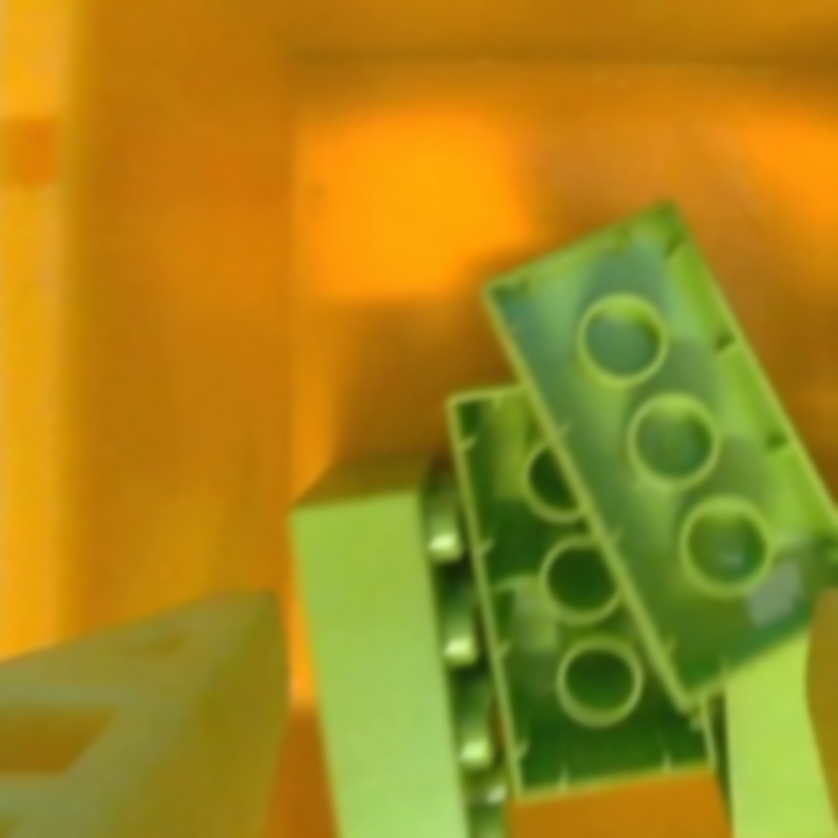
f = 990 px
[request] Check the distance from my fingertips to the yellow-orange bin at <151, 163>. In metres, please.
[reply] 0.068 metres
